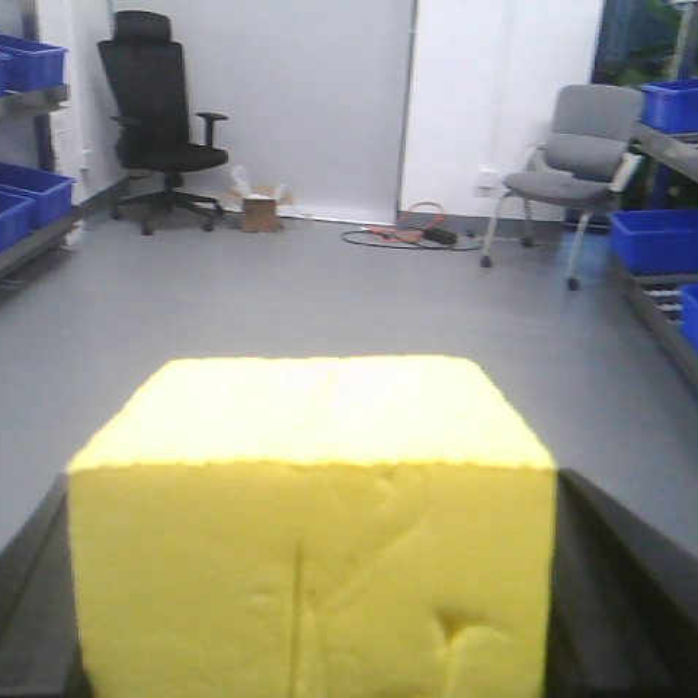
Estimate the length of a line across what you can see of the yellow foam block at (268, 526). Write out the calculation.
Physical span ~ 5.2 cm
Edge pixels: (69, 526), (554, 526)
Span in pixels = 554 - 69 = 485 px
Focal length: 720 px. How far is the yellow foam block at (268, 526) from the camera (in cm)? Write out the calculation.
Distance = focal length * physical span / span in pixels = 720 * 5.2 / 485 = 7.7 cm
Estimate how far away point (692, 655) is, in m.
0.071
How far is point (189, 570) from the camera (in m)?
0.077
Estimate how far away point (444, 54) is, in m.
3.745
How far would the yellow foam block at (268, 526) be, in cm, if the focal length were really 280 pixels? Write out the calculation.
Distance = focal length * physical span / span in pixels = 280 * 5.2 / 485 = 3.0 cm
